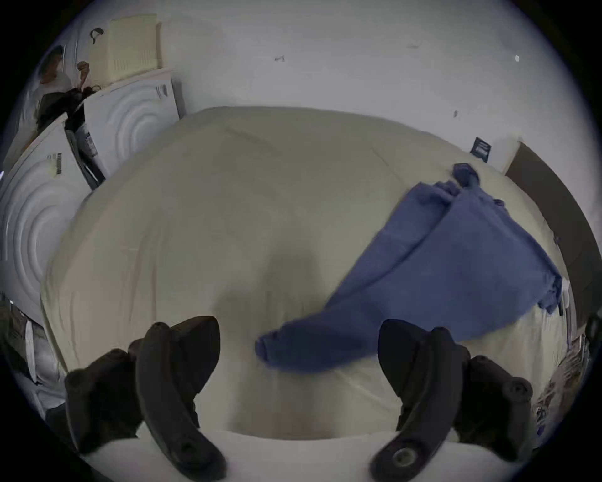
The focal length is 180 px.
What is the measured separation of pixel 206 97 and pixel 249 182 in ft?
3.272

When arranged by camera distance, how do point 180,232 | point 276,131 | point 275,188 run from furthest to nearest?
point 276,131
point 275,188
point 180,232

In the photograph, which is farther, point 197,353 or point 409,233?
point 409,233

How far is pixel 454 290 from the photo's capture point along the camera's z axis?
0.154m

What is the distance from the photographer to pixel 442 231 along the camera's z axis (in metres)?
0.192

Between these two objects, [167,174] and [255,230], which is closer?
[255,230]

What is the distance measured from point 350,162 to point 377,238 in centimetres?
18.4

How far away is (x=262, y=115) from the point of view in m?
0.544

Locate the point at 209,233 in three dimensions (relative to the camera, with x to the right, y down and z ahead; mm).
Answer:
(-108, -9, 191)

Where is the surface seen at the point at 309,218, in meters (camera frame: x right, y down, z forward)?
(0.010, -0.028, 0.210)

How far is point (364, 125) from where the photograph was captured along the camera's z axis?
1.708 feet

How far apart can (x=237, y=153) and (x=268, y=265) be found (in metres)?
0.263

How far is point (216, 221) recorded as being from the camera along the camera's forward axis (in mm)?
203

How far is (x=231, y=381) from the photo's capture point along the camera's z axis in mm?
106

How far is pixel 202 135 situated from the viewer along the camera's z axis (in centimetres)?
40.8

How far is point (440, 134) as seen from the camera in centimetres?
68.9

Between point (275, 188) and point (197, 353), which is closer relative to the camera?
point (197, 353)

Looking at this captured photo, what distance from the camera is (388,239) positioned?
193 mm

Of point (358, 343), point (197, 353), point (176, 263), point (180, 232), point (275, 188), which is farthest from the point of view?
point (275, 188)

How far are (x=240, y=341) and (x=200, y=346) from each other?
0.221 feet

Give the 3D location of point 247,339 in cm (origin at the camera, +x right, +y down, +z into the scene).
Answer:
(-4.5, 8.1, 12.8)

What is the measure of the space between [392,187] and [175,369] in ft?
1.075

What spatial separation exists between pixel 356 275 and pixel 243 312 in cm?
11.1
